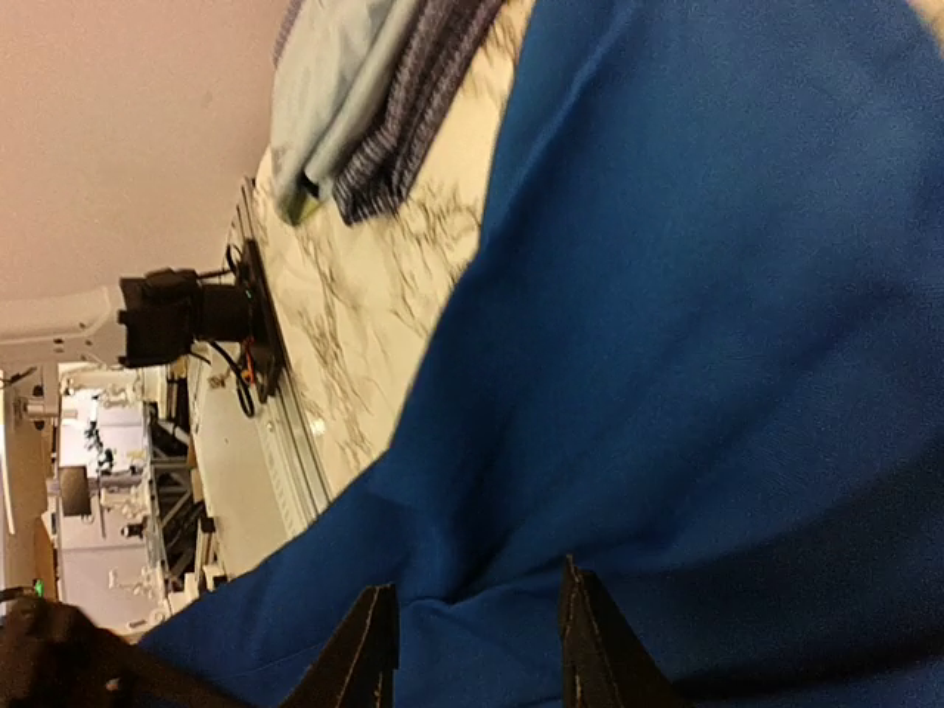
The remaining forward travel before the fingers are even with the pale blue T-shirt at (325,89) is 22.1 cm.
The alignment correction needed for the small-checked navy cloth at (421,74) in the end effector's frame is 1.9 cm left and 11.1 cm up.
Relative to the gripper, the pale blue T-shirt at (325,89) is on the left.
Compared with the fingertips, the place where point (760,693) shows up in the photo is lower.
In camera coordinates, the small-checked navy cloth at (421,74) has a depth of 23.0 cm.
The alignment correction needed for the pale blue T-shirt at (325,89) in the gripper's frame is 7.3 cm left and 10.8 cm up.
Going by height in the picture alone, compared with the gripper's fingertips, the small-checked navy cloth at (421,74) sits higher.
